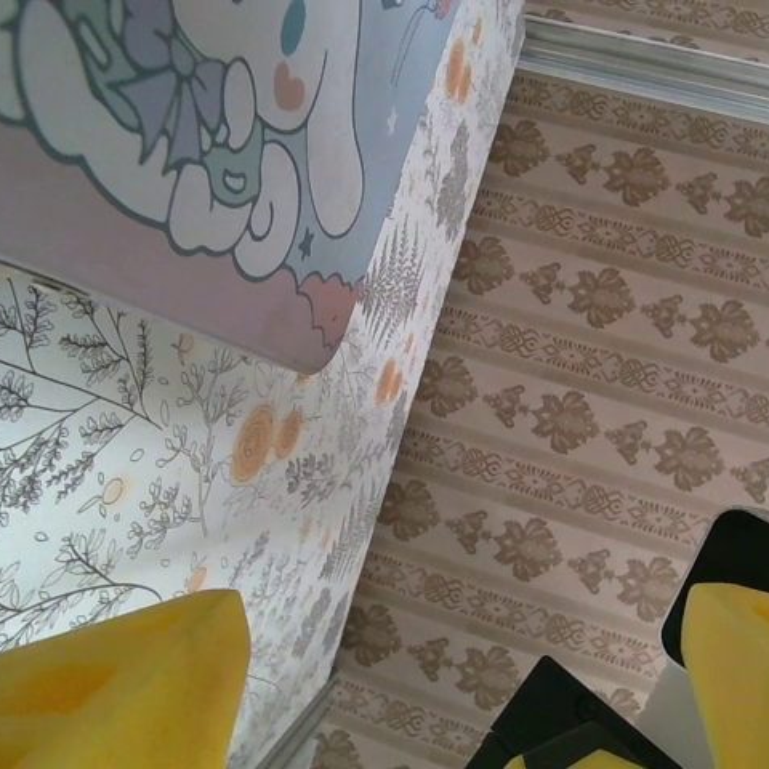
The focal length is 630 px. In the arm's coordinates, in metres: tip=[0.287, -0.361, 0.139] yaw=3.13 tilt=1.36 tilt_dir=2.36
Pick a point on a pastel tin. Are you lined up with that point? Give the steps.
Pastel tin: pixel (178, 130)
Spot straight below the gripper: left of the image
Offset right in the image ≈ 0.042 m
Offset up in the image ≈ 0.042 m
Image right, in the arm's axes = (cos(yaw), sin(yaw)) = (cos(3.13), sin(3.13)) = (-1.000, 0.012)
Image up, in the arm's axes = (-sin(yaw), cos(yaw)) = (-0.012, -1.000)
Move = offset right × image right + offset up × image up = 0.042 × (-1.000, 0.012) + 0.042 × (-0.012, -1.000) = (-0.043, -0.041) m
Target = tip + move = (0.287, -0.361) + (-0.043, -0.041) = (0.244, -0.402) m
Length of the move = √((-0.043)² + (-0.041)²) = 0.059 m
Lined up (within 0.02 m)? 0.059 ≥ 0.02, so no
